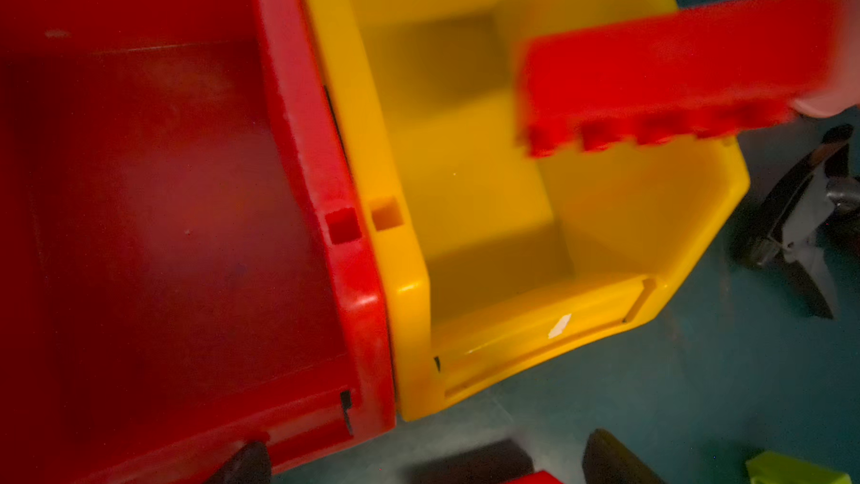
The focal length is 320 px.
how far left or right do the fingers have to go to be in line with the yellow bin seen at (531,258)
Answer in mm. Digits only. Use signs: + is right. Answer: 56
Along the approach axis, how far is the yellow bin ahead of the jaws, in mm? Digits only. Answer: 82
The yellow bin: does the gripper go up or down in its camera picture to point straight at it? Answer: up
